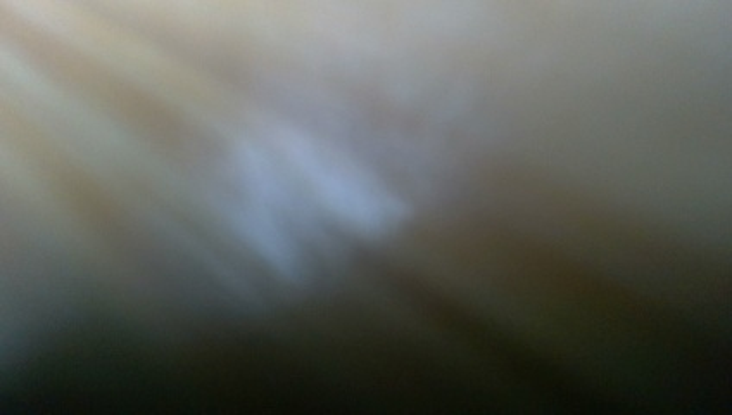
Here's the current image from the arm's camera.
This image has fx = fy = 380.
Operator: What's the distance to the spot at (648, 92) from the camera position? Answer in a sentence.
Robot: The spot at (648, 92) appears at a camera distance of 8.1 centimeters.
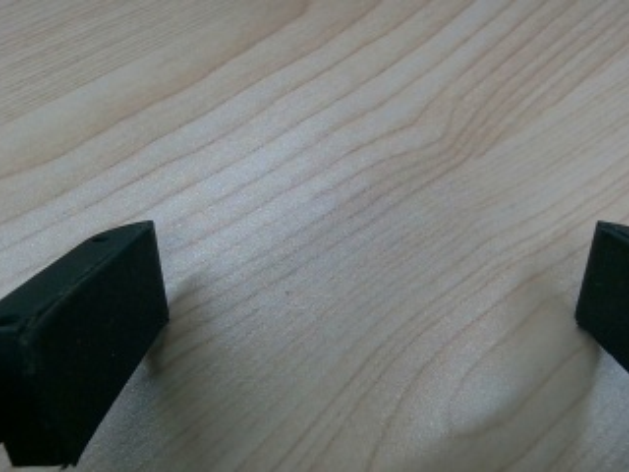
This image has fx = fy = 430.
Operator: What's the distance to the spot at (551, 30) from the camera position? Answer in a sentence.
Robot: The spot at (551, 30) appears at a camera distance of 12.8 centimeters.
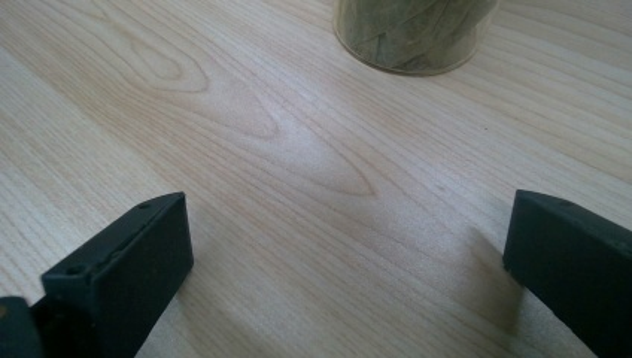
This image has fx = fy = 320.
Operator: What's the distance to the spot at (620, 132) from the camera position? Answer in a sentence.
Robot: The spot at (620, 132) appears at a camera distance of 11.6 centimeters.
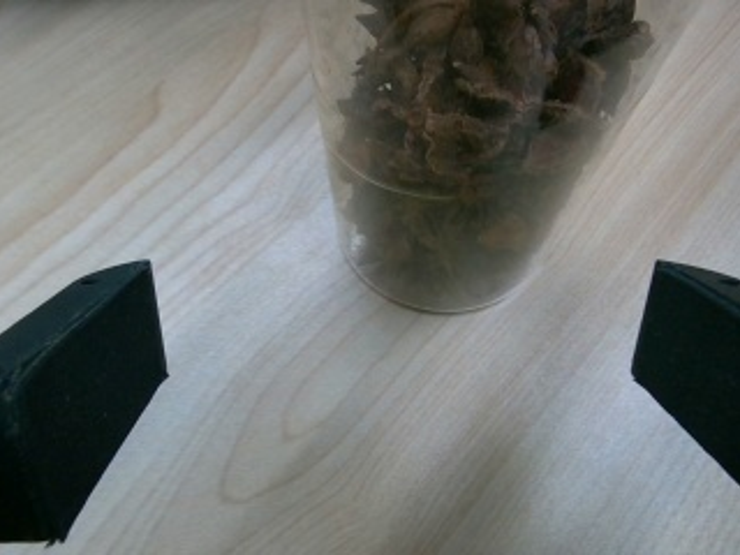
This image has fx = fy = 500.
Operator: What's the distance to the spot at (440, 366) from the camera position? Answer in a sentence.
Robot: The spot at (440, 366) appears at a camera distance of 14.0 centimeters.
